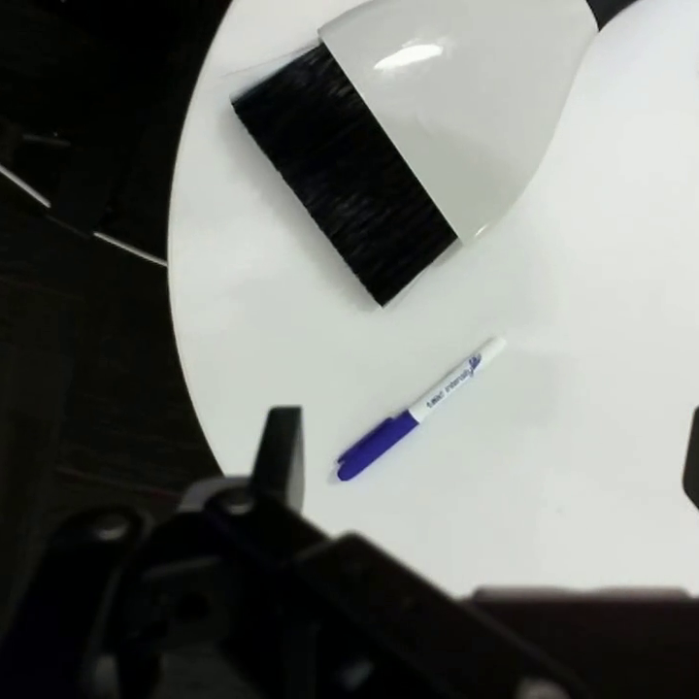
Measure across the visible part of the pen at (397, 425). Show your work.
Actual span ≈ 13.5 cm
Endpoints: (337, 474), (504, 341)
Apparent span = sqrt((504 - 337)^2 + (474 - 341)^2) = 213 px
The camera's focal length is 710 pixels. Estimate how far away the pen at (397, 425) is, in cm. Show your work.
Depth = focal length * actual span / apparent span = 710 * 13.5 / 213 = 45.0 cm
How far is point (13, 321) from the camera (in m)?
1.176
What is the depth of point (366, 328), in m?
0.444
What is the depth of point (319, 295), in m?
0.436
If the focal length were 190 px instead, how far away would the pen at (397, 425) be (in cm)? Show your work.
Depth = focal length * actual span / apparent span = 190 * 13.5 / 213 = 12.0 cm
